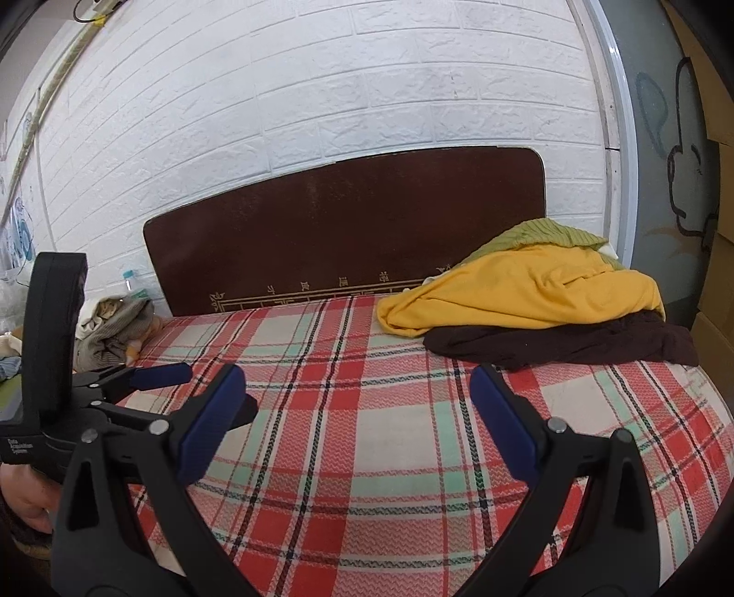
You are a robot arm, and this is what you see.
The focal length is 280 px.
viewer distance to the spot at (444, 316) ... 35.9 cm
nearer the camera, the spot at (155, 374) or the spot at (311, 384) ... the spot at (155, 374)
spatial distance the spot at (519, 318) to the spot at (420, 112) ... 34.5 cm
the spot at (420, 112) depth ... 38.4 cm
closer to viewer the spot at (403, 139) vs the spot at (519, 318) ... the spot at (519, 318)
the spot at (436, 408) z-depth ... 28.3 cm
